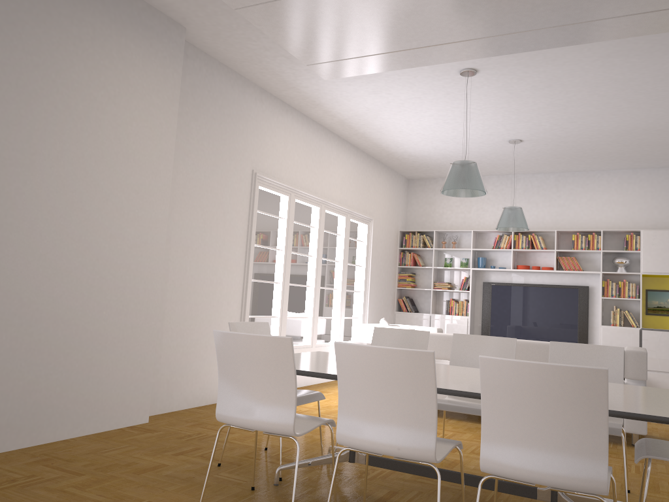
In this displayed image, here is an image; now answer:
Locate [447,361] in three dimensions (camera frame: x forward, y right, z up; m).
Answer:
(6.49, 1.26, -1.38)

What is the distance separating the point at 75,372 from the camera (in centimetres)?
426

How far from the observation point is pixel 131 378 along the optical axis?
4727 mm

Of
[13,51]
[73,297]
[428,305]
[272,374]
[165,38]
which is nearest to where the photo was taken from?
[272,374]

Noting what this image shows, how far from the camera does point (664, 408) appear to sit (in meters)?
2.60

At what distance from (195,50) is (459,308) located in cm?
625

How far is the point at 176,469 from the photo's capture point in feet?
11.9

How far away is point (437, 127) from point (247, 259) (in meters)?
3.17

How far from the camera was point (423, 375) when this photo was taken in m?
2.46

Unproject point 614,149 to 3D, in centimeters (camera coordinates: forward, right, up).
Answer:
(818, 395, 126)

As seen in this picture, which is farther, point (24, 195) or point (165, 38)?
point (165, 38)

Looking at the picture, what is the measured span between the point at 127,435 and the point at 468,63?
4491 millimetres

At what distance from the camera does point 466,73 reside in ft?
19.2

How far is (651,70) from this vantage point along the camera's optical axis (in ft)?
18.2

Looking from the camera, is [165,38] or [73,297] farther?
[165,38]

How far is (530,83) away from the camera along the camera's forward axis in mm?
6042

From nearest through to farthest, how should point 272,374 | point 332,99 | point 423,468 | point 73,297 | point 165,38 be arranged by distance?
1. point 272,374
2. point 423,468
3. point 73,297
4. point 165,38
5. point 332,99

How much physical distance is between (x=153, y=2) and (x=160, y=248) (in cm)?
207

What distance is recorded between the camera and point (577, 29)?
4.50 meters

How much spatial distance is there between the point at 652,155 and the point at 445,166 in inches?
120

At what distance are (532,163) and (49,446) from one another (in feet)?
25.4

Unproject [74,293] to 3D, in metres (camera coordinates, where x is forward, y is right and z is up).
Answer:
(4.24, -1.91, -0.40)

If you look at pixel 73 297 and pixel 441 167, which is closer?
pixel 73 297
